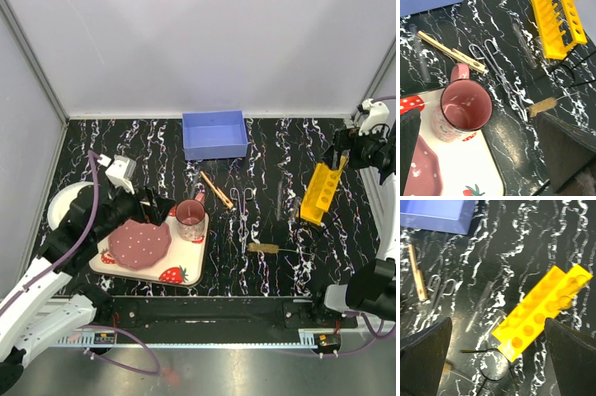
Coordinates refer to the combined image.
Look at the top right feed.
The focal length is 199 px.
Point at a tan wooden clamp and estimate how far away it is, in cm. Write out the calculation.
Location: (451, 52)
Edge pixels: (417, 34), (485, 70)
Apparent size = √((485 − 417)² + (70 − 34)²) = 77 px
Physical size ≈ 18.0 cm
Distance = focal length × physical size / apparent size = 199 × 18.0 / 77 = 46.5 cm
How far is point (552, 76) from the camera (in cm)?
56.9
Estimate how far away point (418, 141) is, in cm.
35.8
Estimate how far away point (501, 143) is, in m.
0.43
